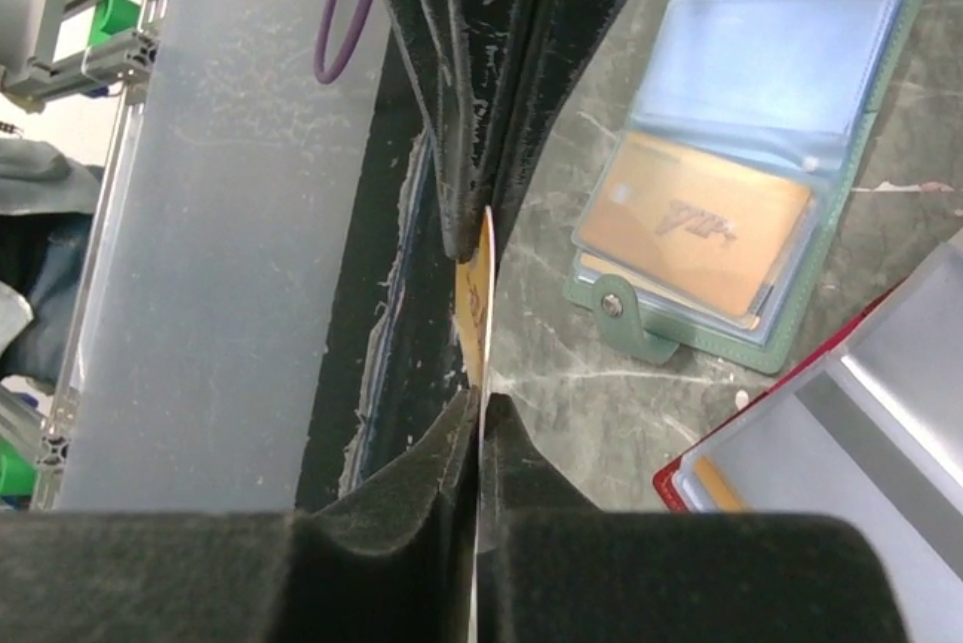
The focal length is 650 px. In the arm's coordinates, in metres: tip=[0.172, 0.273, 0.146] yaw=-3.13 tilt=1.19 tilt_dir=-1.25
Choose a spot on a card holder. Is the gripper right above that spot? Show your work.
Card holder: at (905, 465)
Spot straight below the gripper: (703, 434)
Error right in the image ≈ 0.071 m
Error up in the image ≈ -0.013 m
Image right, in the arm's axes = (cos(yaw), sin(yaw)) = (cos(-3.13), sin(-3.13)) = (-1.000, -0.012)
Image up, in the arm's axes = (-sin(yaw), cos(yaw)) = (0.012, -1.000)
Move = error right × image right + error up × image up = 0.071 × (-1.000, -0.012) + (-0.013) × (0.012, -1.000) = (-0.071, 0.012) m
New position = tip + move = (0.172, 0.273) + (-0.071, 0.012) = (0.101, 0.285) m
Length of the move = √((-0.071)² + 0.012²) = 0.072 m
Lined up (within 0.02 m)? 0.072 ≥ 0.02, so no
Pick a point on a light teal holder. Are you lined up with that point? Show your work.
Light teal holder: at (741, 167)
Spot straight below the gripper: (703, 434)
Error right in the image ≈ 0.026 m
Error up in the image ≈ 0.103 m
Image right, in the arm's axes = (cos(yaw), sin(yaw)) = (cos(-3.13), sin(-3.13)) = (-1.000, -0.012)
Image up, in the arm's axes = (-sin(yaw), cos(yaw)) = (0.012, -1.000)
Move = error right × image right + error up × image up = 0.026 × (-1.000, -0.012) + 0.103 × (0.012, -1.000) = (-0.025, -0.103) m
New position = tip + move = (0.172, 0.273) + (-0.025, -0.103) = (0.147, 0.170) m
Length of the move = √((-0.025)² + (-0.103)²) = 0.106 m
Lined up (within 0.02 m)? 0.106 ≥ 0.02, so no
